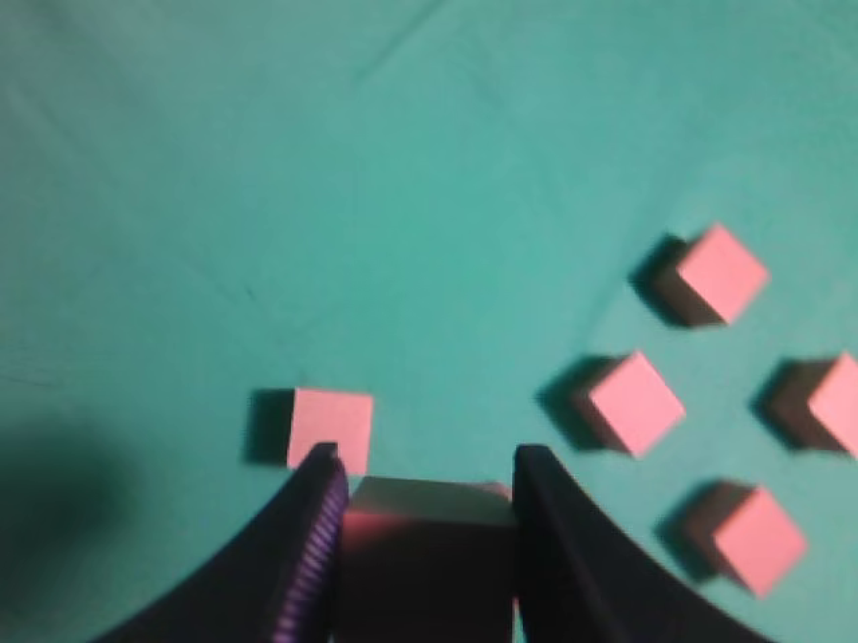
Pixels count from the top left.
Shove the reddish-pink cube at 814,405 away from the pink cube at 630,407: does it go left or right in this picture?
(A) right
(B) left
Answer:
(A) right
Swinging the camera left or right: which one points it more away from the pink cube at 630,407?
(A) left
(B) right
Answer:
(A) left
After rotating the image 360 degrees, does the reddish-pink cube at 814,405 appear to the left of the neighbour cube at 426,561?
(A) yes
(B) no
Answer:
(B) no
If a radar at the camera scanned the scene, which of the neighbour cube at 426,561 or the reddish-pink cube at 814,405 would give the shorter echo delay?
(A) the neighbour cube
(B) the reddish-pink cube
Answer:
(A) the neighbour cube
